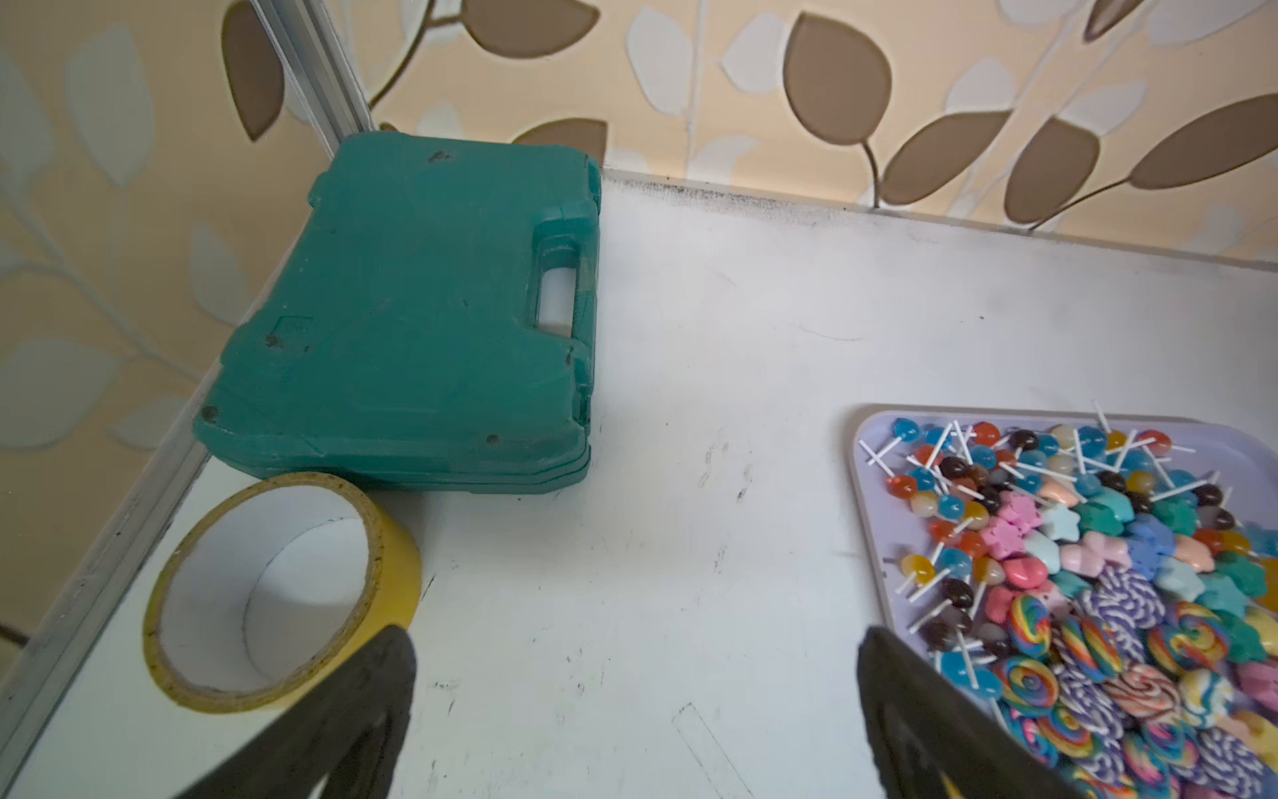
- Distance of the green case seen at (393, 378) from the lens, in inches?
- Approx. 9.1 inches
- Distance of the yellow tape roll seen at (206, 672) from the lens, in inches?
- Approx. 7.3 inches
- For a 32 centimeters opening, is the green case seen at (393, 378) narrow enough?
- Yes
